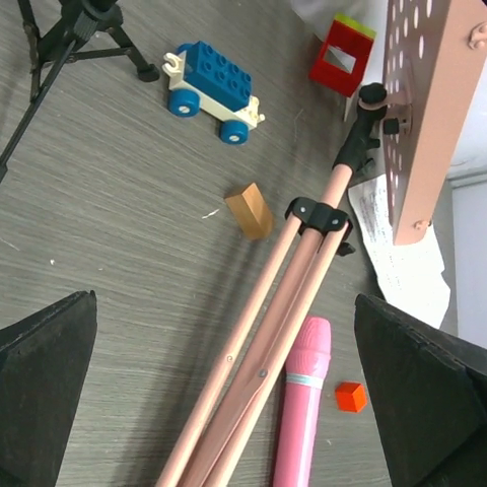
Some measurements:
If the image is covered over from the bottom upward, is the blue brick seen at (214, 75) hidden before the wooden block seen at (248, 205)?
No.
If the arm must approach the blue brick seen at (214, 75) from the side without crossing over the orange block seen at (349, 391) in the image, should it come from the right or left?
Left.
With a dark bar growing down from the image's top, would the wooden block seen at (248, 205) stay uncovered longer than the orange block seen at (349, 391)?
No.
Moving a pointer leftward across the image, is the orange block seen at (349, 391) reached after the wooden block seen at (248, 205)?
No.
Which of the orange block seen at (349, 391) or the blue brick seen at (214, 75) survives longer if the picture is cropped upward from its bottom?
The blue brick.
